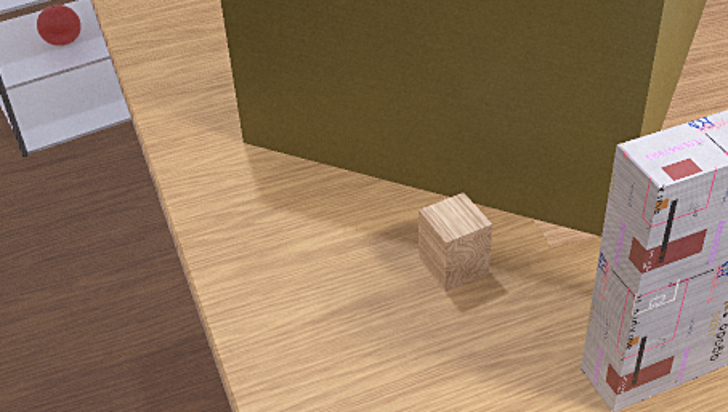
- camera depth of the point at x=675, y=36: 0.68 meters
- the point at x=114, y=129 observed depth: 2.06 meters
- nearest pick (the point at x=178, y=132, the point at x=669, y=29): the point at x=669, y=29
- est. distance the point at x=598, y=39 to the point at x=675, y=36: 0.13 meters
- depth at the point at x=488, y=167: 0.68 meters
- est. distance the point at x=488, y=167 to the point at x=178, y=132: 0.26 meters
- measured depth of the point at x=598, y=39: 0.58 meters
